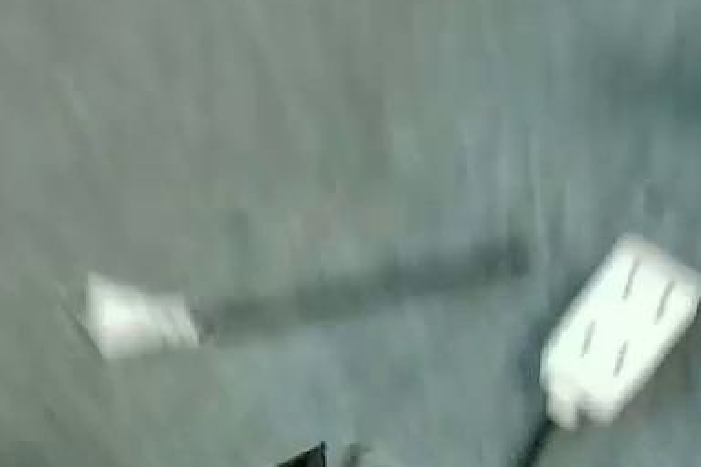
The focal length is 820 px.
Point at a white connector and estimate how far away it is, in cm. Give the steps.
Pixel: (634, 309)
Edge pixels: (572, 307), (654, 368)
Span in the image = √((654 − 572)² + (368 − 307)²) = 102 px
Actual span ≈ 3.1 cm
Depth = focal length × actual span ÷ span in the image = 820 × 3.1 ÷ 102 = 24.9 cm
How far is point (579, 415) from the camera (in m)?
0.280
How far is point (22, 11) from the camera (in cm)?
35.4
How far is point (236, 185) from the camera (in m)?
0.321
